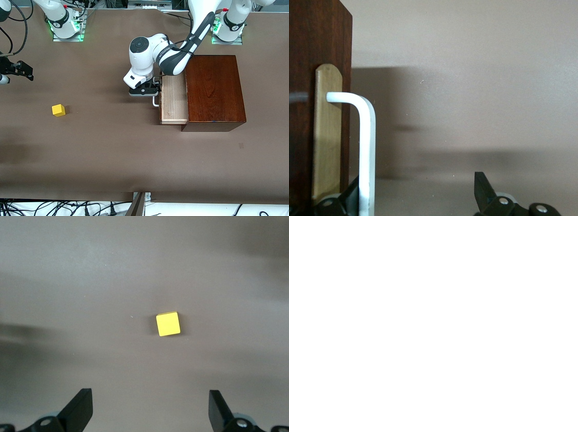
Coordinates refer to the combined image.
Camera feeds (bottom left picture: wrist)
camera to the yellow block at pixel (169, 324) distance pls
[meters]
0.460 m
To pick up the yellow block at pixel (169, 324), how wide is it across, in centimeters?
5.2 cm
